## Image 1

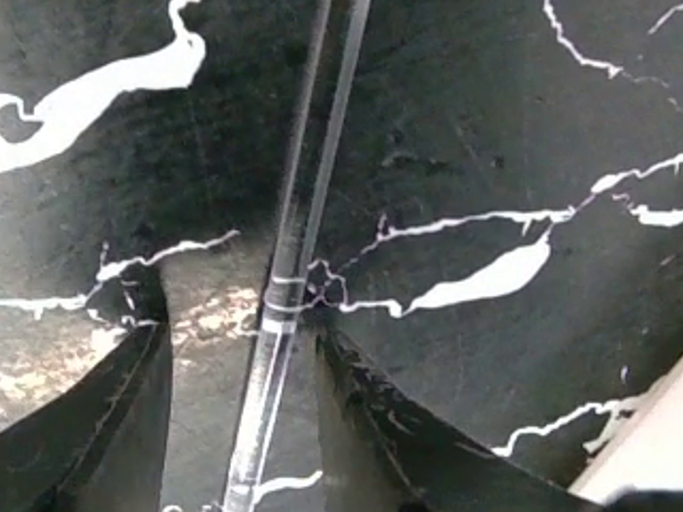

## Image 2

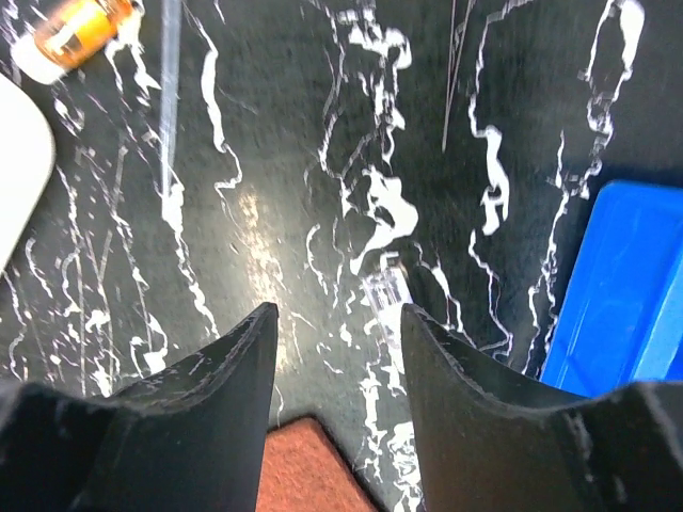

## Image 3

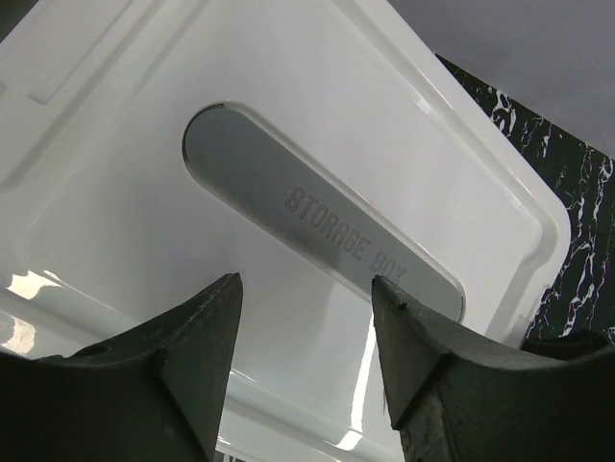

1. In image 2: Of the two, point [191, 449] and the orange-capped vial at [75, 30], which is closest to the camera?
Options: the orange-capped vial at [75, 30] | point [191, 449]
point [191, 449]
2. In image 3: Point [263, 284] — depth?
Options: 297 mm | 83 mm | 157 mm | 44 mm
157 mm
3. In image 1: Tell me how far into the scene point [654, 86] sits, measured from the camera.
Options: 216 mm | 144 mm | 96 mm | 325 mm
144 mm
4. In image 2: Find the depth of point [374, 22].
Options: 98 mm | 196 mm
196 mm
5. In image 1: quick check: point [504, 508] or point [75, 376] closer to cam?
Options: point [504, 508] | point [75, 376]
point [504, 508]
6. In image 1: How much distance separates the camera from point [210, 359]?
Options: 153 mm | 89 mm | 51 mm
153 mm
